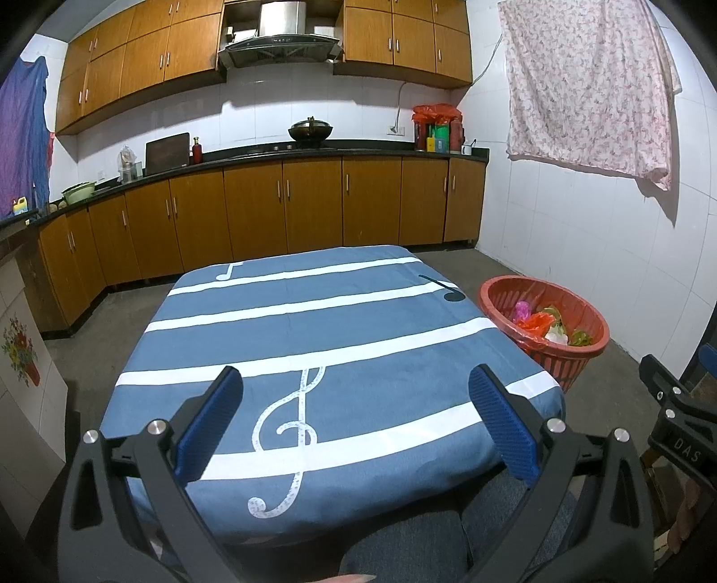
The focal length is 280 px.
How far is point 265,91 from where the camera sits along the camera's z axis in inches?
65.45

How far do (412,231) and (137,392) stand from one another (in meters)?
1.949

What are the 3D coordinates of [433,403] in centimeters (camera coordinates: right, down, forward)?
(7.7, 11.2, 25.7)

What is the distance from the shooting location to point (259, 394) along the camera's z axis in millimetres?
268

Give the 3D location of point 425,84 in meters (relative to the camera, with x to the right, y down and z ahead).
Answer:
(0.607, -1.868, 1.887)

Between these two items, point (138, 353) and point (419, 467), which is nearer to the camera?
point (419, 467)

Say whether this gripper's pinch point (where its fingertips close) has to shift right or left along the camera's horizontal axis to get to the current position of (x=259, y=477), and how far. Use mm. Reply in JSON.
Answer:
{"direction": "left", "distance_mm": 82}

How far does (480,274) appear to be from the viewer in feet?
5.742

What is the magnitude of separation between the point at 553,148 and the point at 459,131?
968 millimetres

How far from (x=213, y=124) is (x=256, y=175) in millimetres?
822

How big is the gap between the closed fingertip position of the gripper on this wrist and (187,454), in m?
0.089

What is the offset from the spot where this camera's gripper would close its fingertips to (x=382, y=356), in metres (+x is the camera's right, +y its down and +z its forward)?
(0.031, 0.042, 0.194)

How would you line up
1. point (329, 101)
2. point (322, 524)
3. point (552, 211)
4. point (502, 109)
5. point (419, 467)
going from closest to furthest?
point (322, 524) → point (419, 467) → point (552, 211) → point (502, 109) → point (329, 101)

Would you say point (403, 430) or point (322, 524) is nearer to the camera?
point (322, 524)

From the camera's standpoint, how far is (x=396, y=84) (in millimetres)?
1884

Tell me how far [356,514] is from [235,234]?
1.754m

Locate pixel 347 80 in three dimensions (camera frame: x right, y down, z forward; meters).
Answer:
(-0.084, -1.753, 1.783)

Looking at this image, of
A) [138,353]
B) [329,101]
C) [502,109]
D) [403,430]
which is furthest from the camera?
[329,101]

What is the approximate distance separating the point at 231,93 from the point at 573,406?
283.7 centimetres

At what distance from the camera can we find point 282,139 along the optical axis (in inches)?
74.41

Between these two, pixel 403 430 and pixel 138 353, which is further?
pixel 138 353

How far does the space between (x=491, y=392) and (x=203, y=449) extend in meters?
0.101

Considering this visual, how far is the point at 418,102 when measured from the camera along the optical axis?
1.997m

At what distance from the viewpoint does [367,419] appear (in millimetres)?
243

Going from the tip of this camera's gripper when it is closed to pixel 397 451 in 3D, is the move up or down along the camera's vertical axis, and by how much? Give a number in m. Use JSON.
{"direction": "down", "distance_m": 0.103}

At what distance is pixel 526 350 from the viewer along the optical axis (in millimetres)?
339

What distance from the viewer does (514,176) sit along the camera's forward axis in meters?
1.600
